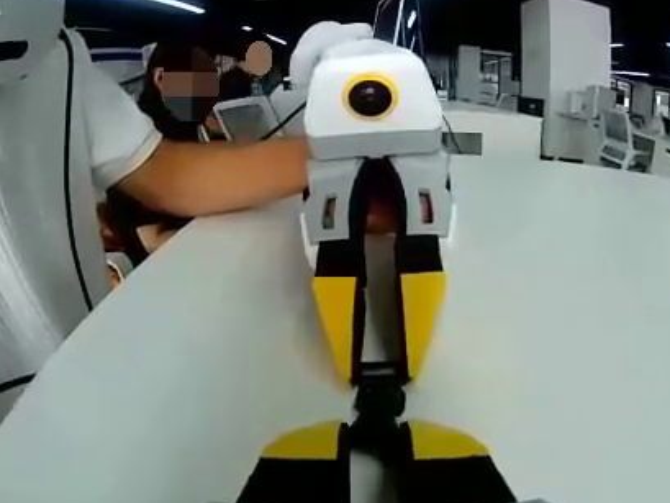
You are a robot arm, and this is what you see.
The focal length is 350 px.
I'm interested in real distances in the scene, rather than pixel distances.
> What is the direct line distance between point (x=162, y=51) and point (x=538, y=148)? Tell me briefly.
Around 203.4 cm.
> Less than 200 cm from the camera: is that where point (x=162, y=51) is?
yep
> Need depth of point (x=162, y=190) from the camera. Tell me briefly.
Looks like 37.5 cm.
